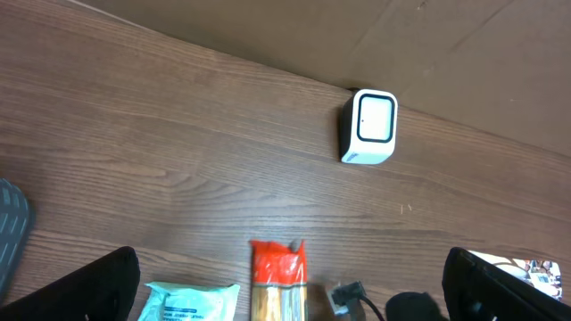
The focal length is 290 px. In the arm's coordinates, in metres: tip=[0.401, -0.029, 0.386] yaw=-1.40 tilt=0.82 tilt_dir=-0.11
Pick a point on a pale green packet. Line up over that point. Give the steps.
Pale green packet: at (179, 302)
Going straight down, the gripper lands at: (215, 258)
Gap right in the picture: about -0.046 m
Gap up in the picture: about -0.060 m
Picture right, in the arm's axes = (cos(yaw), sin(yaw)) = (cos(-1.40), sin(-1.40)) = (0.170, -0.985)
Picture up, in the arm's axes = (-sin(yaw), cos(yaw)) = (0.985, 0.170)
Move = gap right * picture right + gap up * picture up = -0.046 * (0.170, -0.985) + (-0.060) * (0.985, 0.170) = (-0.067, 0.035) m
Target = tip + move = (0.401, -0.029) + (-0.067, 0.035) = (0.334, 0.006) m
Distance to move = sqrt((-0.067)^2 + 0.035^2) = 0.076 m
Lined up to begin with (within 0.02 m)? 0.076 >= 0.02, so no
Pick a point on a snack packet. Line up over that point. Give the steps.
Snack packet: at (280, 267)
Going straight down, the gripper lands at: (215, 258)
Gap right in the picture: about 0.104 m
Gap up in the picture: about -0.013 m
Picture right, in the arm's axes = (cos(yaw), sin(yaw)) = (cos(-1.40), sin(-1.40)) = (0.170, -0.985)
Picture up, in the arm's axes = (-sin(yaw), cos(yaw)) = (0.985, 0.170)
Move = gap right * picture right + gap up * picture up = 0.104 * (0.170, -0.985) + (-0.013) * (0.985, 0.170) = (0.005, -0.105) m
Target = tip + move = (0.401, -0.029) + (0.005, -0.105) = (0.406, -0.134) m
Distance to move = sqrt(0.005^2 + (-0.105)^2) = 0.105 m
Lined up to begin with (within 0.02 m)? 0.105 >= 0.02, so no
